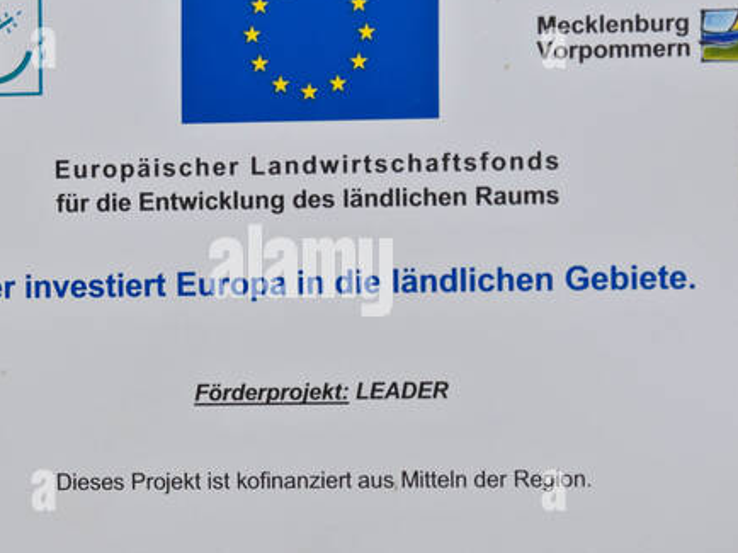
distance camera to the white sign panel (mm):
1032
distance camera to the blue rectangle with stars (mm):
1036
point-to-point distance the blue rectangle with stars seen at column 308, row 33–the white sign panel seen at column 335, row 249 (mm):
82
